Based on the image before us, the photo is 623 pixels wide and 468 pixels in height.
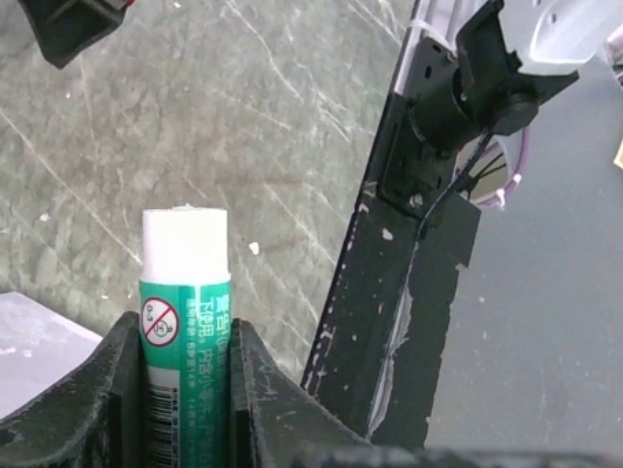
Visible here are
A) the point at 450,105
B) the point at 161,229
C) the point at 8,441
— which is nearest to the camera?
the point at 8,441

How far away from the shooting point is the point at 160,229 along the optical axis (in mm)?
115

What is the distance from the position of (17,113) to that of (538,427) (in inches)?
20.27

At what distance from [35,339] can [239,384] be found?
299 mm

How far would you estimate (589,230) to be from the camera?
68.8cm

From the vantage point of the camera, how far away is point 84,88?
43.4cm

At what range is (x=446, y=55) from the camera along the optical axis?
0.645 meters

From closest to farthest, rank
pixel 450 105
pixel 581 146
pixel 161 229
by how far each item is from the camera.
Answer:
pixel 161 229, pixel 450 105, pixel 581 146

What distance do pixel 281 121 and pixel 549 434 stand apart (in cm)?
37.2

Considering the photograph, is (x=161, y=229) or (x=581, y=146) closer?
(x=161, y=229)

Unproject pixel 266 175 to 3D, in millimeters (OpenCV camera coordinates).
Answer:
(-39, -48, 495)

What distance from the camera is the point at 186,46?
493 mm

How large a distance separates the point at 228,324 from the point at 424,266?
0.442 m

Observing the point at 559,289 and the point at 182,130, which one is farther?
the point at 559,289

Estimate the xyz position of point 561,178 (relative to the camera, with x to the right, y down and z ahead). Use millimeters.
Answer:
(265, -59, 689)

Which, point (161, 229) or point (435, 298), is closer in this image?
point (161, 229)

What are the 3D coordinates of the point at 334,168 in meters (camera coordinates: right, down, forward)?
(0.018, -0.057, 0.536)

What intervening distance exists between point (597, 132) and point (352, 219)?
380mm

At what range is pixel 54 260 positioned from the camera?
38.5cm

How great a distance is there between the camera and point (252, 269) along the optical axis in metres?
0.462

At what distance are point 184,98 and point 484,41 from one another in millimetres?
237

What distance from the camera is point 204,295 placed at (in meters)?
0.115

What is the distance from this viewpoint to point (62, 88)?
1.392 ft
